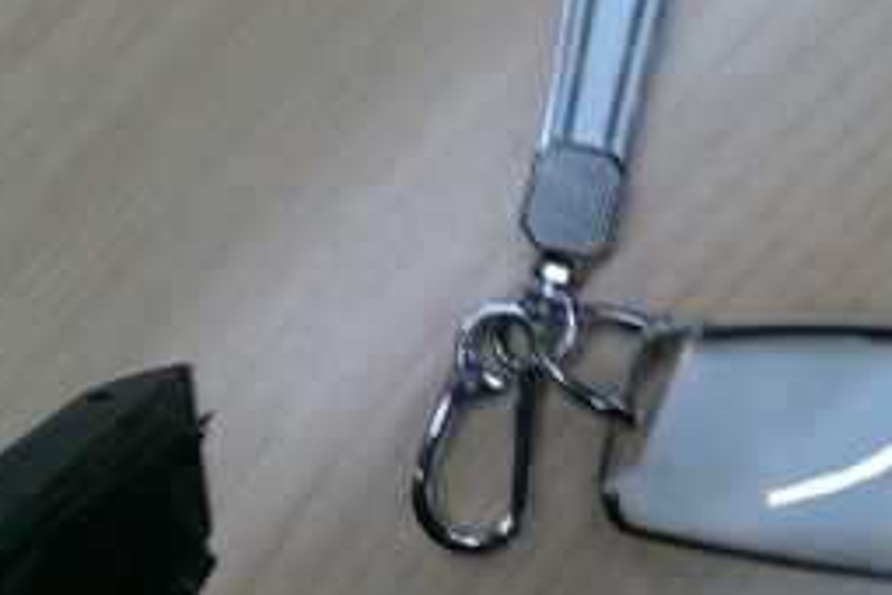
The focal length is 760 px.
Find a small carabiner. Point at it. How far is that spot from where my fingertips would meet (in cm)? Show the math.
Where the fingertips would meet: at (561, 395), depth ≈ 11.2 cm
Small carabiner: at (473, 383), depth ≈ 13.6 cm
Forward = object depth − fingertip depth = 13.6 − 11.2 = 2.4 cm
Right of the fingertips ≈ -1.3 cm
Down from the fingertips ≈ -0.2 cm
Total distance = √(forward² + right² + down²) = √(2.4² + (-1.3)² + (-0.2)²) = 2.7 cm
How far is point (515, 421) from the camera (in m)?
0.14
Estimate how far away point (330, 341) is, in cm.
14.4
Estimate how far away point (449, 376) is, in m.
0.14
